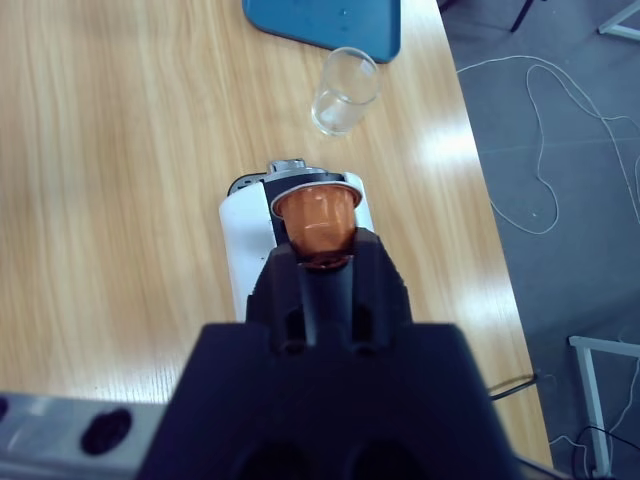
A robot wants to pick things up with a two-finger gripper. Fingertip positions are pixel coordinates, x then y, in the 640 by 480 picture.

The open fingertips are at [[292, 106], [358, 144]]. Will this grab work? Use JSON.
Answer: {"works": false, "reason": "misses"}

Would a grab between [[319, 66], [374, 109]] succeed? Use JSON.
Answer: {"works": true}

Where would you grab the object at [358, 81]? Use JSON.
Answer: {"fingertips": [[314, 70], [375, 111]]}

